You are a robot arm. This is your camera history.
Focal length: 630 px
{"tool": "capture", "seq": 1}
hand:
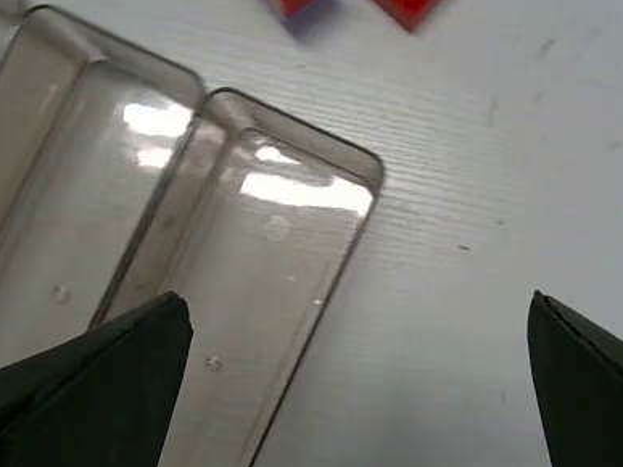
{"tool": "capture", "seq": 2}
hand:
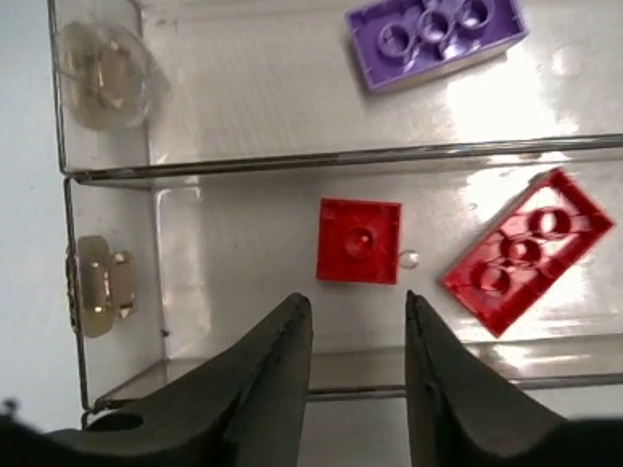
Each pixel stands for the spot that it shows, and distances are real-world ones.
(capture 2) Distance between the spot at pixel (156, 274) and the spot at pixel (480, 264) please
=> around 14 cm
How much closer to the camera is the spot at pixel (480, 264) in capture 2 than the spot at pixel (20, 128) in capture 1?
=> 8 cm
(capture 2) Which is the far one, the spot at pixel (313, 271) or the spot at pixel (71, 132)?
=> the spot at pixel (313, 271)
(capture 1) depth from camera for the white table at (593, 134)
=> around 30 cm
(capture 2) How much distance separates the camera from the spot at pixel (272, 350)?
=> around 11 cm
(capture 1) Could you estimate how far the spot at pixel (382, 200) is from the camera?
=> around 31 cm
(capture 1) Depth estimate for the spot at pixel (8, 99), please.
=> around 32 cm
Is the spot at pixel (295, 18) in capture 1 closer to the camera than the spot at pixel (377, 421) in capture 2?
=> no
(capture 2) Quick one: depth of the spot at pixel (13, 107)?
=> around 29 cm
